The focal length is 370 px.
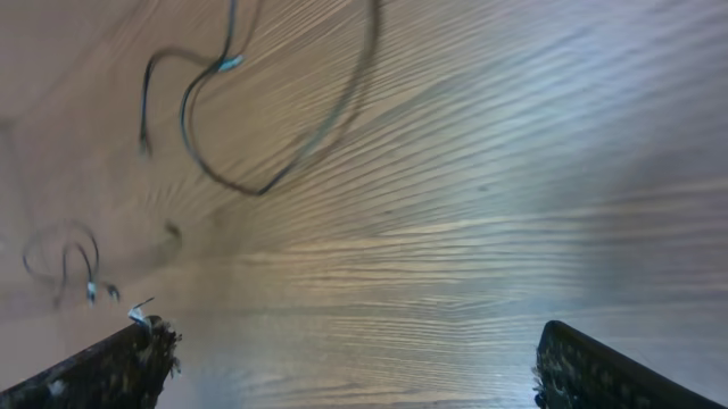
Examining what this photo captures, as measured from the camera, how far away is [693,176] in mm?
235

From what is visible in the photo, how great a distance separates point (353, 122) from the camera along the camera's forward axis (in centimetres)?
36.1

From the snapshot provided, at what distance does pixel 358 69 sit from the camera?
1.146ft

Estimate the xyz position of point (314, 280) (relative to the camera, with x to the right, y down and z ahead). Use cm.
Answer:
(-5.3, 8.8, 42.2)

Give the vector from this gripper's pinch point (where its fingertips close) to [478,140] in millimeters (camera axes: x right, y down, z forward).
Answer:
(96, -86, 207)

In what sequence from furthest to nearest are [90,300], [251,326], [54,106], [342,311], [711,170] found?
[90,300] → [54,106] → [251,326] → [342,311] → [711,170]

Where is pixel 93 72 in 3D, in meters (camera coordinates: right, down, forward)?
(-0.443, -0.217, 0.607)

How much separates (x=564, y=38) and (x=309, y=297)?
1.145 ft

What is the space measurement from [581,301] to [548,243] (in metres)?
0.050

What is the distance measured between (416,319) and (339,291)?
92 mm

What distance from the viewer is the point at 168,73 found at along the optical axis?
50.2 cm

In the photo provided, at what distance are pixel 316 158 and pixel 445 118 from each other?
0.144 m

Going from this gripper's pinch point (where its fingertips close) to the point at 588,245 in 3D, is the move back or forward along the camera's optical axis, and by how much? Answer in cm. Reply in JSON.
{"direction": "forward", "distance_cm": 17.8}

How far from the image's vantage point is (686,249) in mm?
243

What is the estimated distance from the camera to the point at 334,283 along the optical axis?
1.333 ft

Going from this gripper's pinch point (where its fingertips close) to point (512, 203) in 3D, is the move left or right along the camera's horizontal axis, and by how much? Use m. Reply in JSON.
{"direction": "right", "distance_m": 0.122}

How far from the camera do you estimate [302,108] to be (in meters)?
0.392

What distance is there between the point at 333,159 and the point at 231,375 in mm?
372

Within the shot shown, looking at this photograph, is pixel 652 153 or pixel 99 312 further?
pixel 99 312

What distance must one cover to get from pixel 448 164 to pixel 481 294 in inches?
4.63

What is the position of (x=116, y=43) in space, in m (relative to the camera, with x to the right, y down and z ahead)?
(-0.373, -0.243, 0.557)

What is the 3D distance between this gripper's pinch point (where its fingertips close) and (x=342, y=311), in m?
0.324

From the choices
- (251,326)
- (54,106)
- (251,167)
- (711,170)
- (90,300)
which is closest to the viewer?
(711,170)

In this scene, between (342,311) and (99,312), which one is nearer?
(342,311)

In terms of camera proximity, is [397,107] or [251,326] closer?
[397,107]

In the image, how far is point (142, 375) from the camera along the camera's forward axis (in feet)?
0.261

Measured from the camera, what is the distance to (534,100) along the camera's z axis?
0.276m
